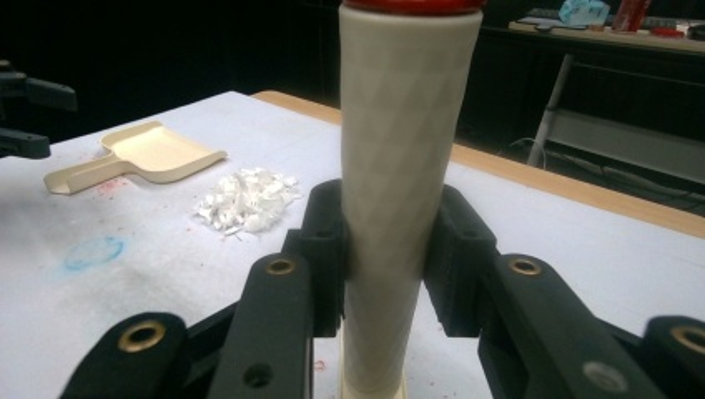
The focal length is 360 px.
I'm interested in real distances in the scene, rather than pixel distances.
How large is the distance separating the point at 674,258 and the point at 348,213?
1.354 ft

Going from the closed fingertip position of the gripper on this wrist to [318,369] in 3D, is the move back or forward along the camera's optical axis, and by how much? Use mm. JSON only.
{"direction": "forward", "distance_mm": 136}

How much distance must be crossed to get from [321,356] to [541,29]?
3.788 feet

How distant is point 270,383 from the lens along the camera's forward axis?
0.045 metres

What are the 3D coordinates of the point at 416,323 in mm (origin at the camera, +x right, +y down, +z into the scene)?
(51, 98, 284)

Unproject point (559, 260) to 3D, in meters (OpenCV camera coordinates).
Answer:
(0.199, 0.059, 0.345)

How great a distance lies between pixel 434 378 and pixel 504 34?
1.083m

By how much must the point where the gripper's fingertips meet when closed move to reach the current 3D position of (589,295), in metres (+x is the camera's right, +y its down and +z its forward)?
(0.196, 0.076, 0.197)

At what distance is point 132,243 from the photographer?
1.169 feet

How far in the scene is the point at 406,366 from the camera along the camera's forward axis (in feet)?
0.831

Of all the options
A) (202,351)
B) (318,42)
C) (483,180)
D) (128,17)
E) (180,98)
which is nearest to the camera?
(202,351)

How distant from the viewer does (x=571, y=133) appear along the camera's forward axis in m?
1.543

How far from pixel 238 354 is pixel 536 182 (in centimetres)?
52.0

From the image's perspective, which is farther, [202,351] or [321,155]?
[321,155]

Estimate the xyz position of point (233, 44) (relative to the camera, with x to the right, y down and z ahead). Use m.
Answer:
(-0.474, -0.622, 1.442)

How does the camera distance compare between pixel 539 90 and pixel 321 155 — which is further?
pixel 539 90

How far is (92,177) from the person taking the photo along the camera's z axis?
43.9cm

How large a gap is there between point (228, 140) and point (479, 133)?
1.671 metres

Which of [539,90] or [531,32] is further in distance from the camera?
[539,90]

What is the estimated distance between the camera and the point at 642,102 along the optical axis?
4.412ft

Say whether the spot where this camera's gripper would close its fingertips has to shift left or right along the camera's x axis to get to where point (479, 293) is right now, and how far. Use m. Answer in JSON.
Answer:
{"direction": "right", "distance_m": 0.019}

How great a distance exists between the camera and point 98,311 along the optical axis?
0.289 meters

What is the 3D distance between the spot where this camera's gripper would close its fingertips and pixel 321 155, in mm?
415

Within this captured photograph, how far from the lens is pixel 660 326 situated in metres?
0.058

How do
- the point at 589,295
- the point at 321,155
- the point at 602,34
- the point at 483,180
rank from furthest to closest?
the point at 602,34, the point at 321,155, the point at 483,180, the point at 589,295

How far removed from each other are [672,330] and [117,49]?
55.13 inches

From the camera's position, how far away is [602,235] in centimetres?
37.7
